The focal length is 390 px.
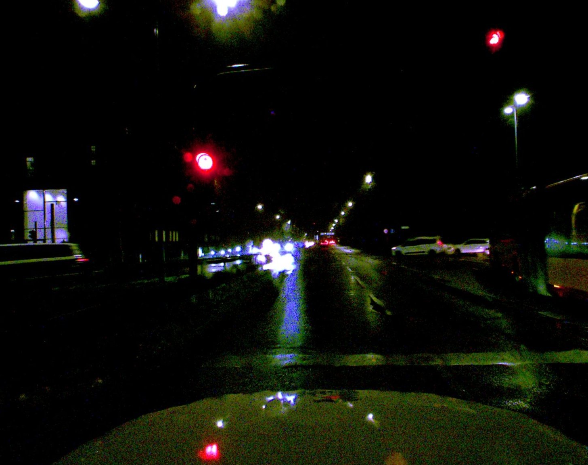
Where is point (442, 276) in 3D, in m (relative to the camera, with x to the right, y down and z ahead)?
(6.22, 1.80, 15.85)

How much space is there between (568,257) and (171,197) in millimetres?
61377

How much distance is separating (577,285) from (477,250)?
92.3 ft

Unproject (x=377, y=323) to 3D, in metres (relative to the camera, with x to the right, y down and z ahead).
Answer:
(1.57, 1.69, 7.21)

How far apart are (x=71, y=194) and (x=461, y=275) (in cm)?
4270

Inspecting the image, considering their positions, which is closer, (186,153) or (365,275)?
(186,153)

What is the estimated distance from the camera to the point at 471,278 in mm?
14742

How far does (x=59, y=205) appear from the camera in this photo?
98.6ft

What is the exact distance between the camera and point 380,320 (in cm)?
752

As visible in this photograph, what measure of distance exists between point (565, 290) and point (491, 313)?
1.88 metres

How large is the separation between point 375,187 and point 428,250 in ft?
86.3

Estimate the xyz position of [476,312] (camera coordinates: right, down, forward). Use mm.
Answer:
(3861, 1673, 7990)

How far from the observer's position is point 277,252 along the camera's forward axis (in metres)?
50.4

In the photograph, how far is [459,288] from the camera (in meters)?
12.1

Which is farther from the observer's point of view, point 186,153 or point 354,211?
point 354,211

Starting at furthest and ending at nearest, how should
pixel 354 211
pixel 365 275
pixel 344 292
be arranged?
pixel 354 211 > pixel 365 275 > pixel 344 292

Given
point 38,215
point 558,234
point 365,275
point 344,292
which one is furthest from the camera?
point 38,215

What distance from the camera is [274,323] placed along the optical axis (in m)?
7.59

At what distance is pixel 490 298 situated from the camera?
983 cm

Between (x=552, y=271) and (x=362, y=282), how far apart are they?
6.73 meters

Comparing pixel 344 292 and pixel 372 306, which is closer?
pixel 372 306

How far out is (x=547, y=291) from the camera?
898 centimetres

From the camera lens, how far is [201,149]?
360 inches
